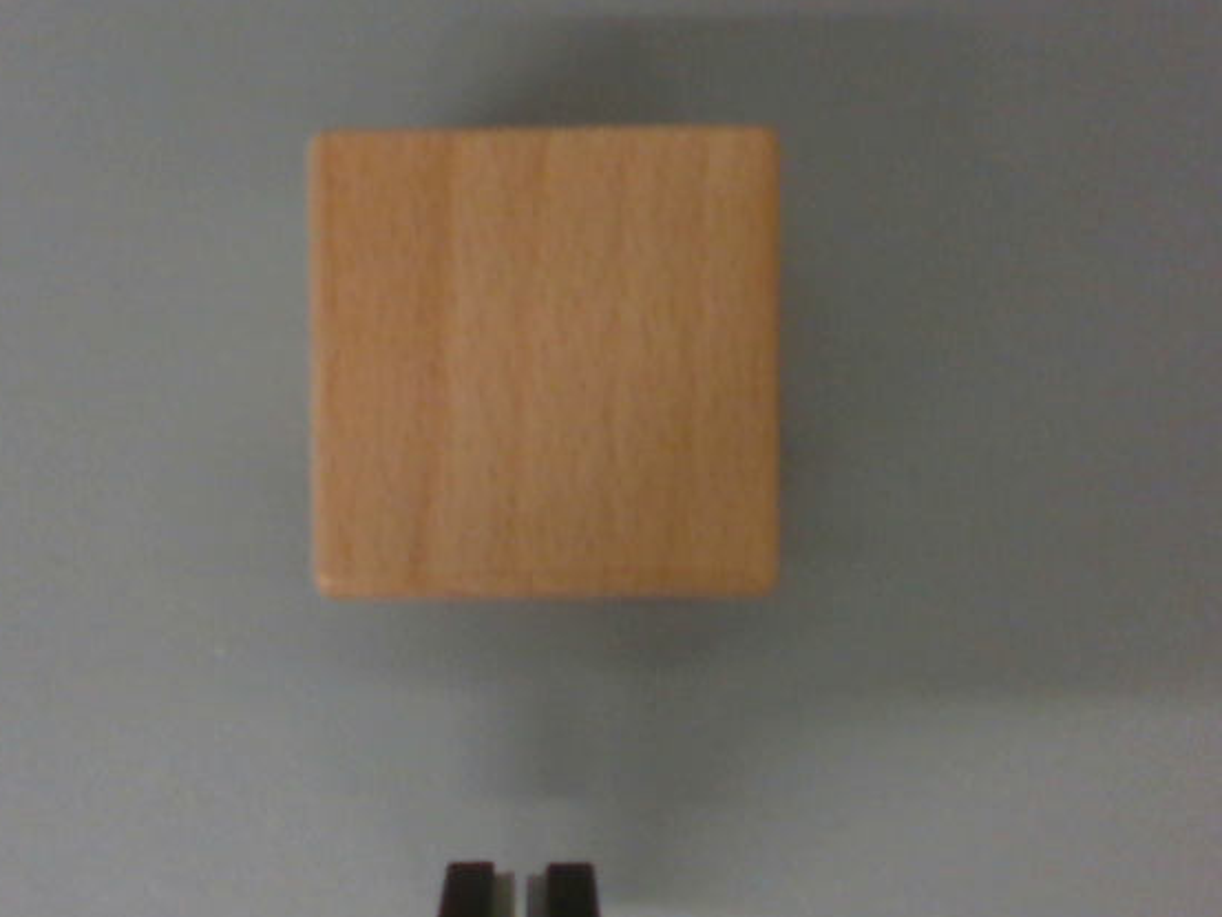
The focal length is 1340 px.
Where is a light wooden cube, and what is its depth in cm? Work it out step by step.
Position in the image: (546, 306)
Edges: (543, 131), (548, 595)
Size in the image = sqrt((548 - 543)^2 + (595 - 131)^2) = 464 px
Physical size: about 4.3 cm
Depth = focal length * physical size / size in the image = 1340 * 4.3 / 464 = 12.4 cm
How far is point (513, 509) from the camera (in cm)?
12.6
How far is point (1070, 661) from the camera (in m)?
0.170
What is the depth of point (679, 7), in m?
0.168
